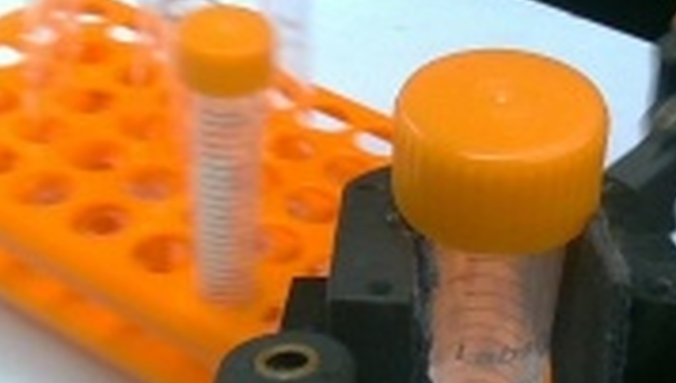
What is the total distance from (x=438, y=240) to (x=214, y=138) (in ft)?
0.36

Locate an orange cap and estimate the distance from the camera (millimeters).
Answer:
(499, 142), 78 millimeters

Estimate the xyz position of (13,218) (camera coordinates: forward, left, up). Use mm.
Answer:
(243, 92, -8)

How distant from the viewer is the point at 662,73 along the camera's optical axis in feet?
0.61

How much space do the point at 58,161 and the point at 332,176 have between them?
0.09 metres

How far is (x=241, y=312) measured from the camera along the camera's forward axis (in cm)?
22.3

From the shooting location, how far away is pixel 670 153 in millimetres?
170

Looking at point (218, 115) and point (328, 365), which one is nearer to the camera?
point (328, 365)

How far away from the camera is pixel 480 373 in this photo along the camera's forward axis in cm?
9.1

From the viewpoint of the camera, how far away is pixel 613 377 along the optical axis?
0.252 feet

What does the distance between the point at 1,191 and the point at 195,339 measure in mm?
79

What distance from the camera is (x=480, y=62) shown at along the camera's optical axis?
88 mm

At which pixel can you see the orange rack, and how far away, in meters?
(1,161), 0.268 meters

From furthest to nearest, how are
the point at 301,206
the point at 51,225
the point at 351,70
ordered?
the point at 351,70, the point at 301,206, the point at 51,225

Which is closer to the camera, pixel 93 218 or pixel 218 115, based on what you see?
pixel 218 115

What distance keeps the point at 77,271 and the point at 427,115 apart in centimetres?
17.5

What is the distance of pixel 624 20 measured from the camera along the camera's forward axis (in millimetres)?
1082

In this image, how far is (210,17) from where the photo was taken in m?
0.18

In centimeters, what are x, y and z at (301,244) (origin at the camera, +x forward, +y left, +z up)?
(24.8, 1.0, -1.6)
